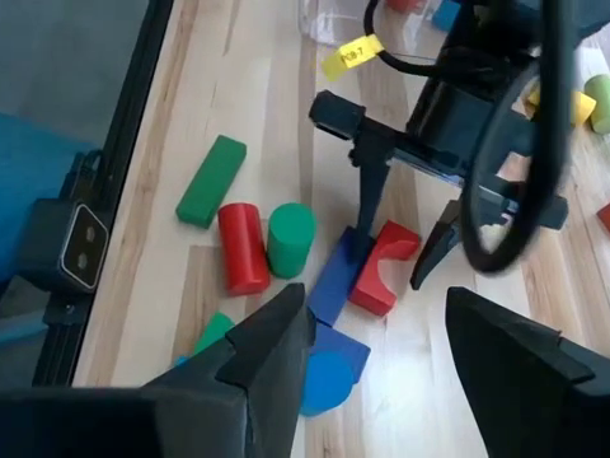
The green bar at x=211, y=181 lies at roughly 316 millimetres from the camera.
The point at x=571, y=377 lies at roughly 57 millimetres from the camera.
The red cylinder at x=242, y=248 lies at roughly 282 millimetres from the camera.
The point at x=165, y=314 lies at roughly 284 millimetres from the camera.
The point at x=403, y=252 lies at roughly 310 millimetres from the camera.
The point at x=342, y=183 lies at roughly 346 millimetres from the camera.
